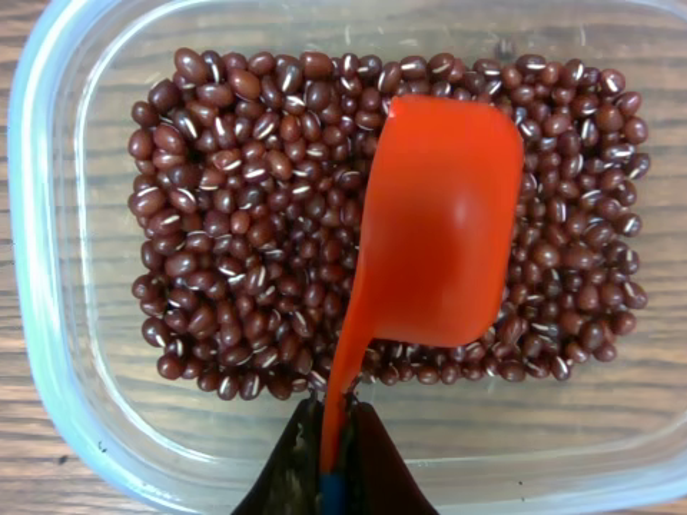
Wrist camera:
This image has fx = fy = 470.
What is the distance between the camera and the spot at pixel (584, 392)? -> about 6.7 inches
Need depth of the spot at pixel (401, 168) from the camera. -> about 3.8 inches
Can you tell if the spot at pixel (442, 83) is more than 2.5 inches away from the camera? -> yes
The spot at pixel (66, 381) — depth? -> about 3.5 inches
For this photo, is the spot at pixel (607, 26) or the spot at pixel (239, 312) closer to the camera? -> the spot at pixel (239, 312)
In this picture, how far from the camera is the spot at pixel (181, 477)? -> about 6.5 inches
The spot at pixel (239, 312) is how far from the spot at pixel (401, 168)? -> about 2.4 inches
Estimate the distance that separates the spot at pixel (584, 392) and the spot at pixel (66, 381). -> about 6.5 inches
